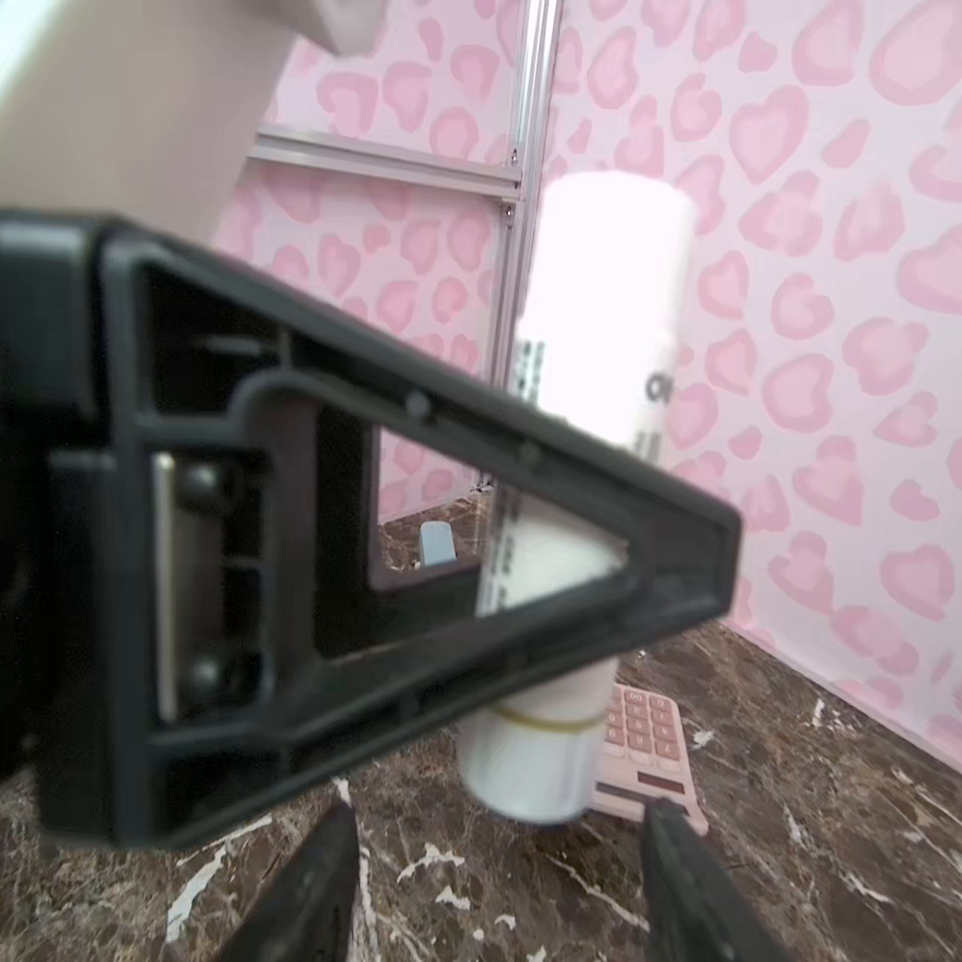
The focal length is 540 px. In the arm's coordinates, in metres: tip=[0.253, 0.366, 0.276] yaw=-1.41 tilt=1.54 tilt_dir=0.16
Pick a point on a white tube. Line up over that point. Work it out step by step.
White tube: pixel (595, 352)
Going straight down, the gripper lands at: (491, 791)
Error right in the picture ≈ 0.008 m
Error up in the picture ≈ 0.014 m
Picture right, in the arm's axes = (cos(yaw), sin(yaw)) = (cos(-1.41), sin(-1.41)) = (0.160, -0.987)
Picture up, in the arm's axes = (-sin(yaw), cos(yaw)) = (0.987, 0.160)
Move = error right × picture right + error up × picture up = 0.008 × (0.160, -0.987) + 0.014 × (0.987, 0.160) = (0.015, -0.006) m
New position = tip + move = (0.253, 0.366) + (0.015, -0.006) = (0.268, 0.360) m
Distance to move = √(0.015² + (-0.006)²) = 0.016 m
Lined up already (within 0.02 m)? 0.016 < 0.02, so yes
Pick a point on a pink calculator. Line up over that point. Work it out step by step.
Pink calculator: pixel (643, 770)
Going straight down, the gripper lands at: (491, 791)
Error right in the picture ≈ 0.137 m
Error up in the picture ≈ 0.195 m
Picture right, in the arm's axes = (cos(yaw), sin(yaw)) = (cos(-1.41), sin(-1.41)) = (0.160, -0.987)
Picture up, in the arm's axes = (-sin(yaw), cos(yaw)) = (0.987, 0.160)
Move = error right × picture right + error up × picture up = 0.137 × (0.160, -0.987) + 0.195 × (0.987, 0.160) = (0.214, -0.104) m
New position = tip + move = (0.253, 0.366) + (0.214, -0.104) = (0.467, 0.262) m
Distance to move = √(0.214² + (-0.104)²) = 0.238 m
Lined up already (within 0.02 m)? 0.238 ≥ 0.02, so no
